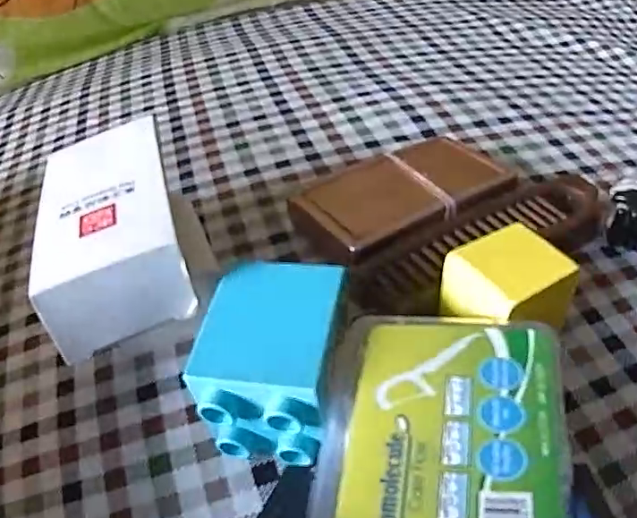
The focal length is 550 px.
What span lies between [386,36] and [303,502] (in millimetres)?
319

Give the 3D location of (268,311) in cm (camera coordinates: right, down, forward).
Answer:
(-1.2, 1.2, 12.8)

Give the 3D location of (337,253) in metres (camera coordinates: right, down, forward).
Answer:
(0.006, -0.002, 0.169)

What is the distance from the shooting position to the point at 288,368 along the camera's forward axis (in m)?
0.116

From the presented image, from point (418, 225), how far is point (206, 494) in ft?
0.335

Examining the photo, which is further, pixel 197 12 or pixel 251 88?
pixel 197 12

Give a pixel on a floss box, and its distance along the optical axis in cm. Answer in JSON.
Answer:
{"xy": [447, 488], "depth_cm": 9.4}

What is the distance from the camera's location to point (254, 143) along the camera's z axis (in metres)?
0.252

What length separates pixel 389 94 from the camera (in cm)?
27.6

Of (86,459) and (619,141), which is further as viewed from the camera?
(619,141)

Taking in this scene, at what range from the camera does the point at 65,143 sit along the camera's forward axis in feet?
0.923

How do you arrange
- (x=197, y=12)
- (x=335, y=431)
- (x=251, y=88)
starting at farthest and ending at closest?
(x=197, y=12)
(x=251, y=88)
(x=335, y=431)

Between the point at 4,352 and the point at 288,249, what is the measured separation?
11.0cm

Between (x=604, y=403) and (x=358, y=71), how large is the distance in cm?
23.6

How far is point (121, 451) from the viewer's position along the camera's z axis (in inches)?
5.45

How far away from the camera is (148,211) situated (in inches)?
5.37

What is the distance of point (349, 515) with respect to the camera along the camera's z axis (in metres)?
0.094

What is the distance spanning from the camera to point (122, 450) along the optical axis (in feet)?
0.454
